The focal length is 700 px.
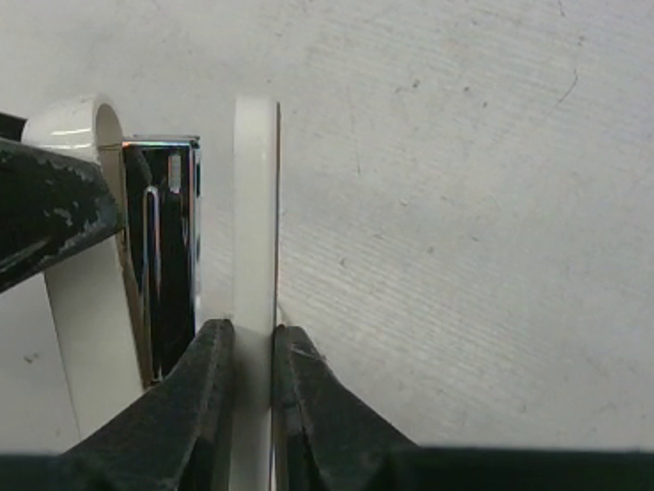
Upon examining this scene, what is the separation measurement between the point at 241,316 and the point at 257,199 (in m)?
0.023

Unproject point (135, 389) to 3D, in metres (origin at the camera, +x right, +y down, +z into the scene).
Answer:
(-0.040, 0.030, 0.141)

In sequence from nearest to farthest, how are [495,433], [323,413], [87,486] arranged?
[87,486]
[323,413]
[495,433]

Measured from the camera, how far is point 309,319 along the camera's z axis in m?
0.317

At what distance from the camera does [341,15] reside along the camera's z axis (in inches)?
14.06

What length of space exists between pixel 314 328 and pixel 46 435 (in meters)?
0.138

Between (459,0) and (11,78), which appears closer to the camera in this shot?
(459,0)

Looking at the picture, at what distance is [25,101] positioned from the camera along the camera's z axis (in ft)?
1.223

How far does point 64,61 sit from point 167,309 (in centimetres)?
28.2

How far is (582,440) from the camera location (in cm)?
28.8

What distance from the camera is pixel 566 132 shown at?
0.323 m

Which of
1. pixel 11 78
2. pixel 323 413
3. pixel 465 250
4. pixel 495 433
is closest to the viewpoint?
pixel 323 413

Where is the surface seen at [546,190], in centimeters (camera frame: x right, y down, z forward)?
(9.7, -2.4, 31.8)

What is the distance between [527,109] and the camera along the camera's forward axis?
329 millimetres

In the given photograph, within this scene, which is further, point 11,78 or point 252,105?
point 11,78

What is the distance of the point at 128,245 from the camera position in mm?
140

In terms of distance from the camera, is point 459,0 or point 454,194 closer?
point 454,194

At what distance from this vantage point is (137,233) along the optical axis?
141 millimetres

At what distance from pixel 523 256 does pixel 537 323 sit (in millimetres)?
30

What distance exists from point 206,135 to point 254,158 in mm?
226

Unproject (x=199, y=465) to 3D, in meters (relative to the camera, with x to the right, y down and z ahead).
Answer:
(-0.014, 0.024, 0.075)

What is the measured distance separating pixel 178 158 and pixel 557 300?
211 mm

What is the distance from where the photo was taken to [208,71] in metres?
0.360
